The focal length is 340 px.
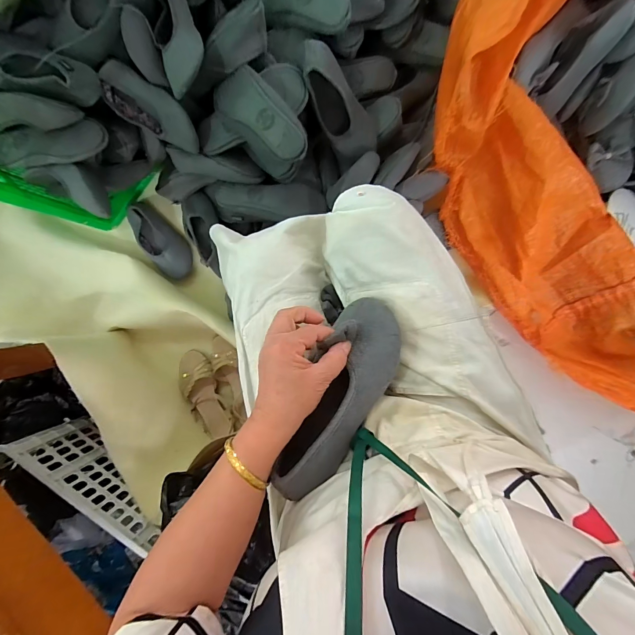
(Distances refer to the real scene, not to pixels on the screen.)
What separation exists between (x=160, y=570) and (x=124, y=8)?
0.825 metres

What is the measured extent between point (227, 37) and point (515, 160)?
1.895ft

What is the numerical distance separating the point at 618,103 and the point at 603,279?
0.331 m

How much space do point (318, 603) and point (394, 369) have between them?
0.223 metres

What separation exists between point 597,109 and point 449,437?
0.724 meters

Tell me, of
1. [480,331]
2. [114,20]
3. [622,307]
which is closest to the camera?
[480,331]

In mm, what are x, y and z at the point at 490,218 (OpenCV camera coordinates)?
(385, -220, 757)

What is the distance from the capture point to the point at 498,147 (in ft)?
2.279

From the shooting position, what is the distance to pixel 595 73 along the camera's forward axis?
2.135ft

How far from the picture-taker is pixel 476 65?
625mm

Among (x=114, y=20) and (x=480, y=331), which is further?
(x=114, y=20)

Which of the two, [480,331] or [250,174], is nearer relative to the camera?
[480,331]

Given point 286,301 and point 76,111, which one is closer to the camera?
point 286,301

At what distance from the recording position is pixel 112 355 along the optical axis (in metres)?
0.757

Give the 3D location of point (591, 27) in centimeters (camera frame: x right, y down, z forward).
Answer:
(49.6, -52.5, 61.4)

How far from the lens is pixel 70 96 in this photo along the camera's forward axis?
61.5 centimetres

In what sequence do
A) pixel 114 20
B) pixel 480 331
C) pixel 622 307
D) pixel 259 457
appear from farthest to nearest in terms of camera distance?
pixel 622 307, pixel 114 20, pixel 480 331, pixel 259 457

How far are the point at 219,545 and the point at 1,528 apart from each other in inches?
14.23

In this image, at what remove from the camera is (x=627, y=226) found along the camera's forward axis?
714 millimetres

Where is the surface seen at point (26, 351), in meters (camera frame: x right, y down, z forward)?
(-0.561, 0.066, 0.654)

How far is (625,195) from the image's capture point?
696 millimetres

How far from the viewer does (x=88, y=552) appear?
2.269 feet

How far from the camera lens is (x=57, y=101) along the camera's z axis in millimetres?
615
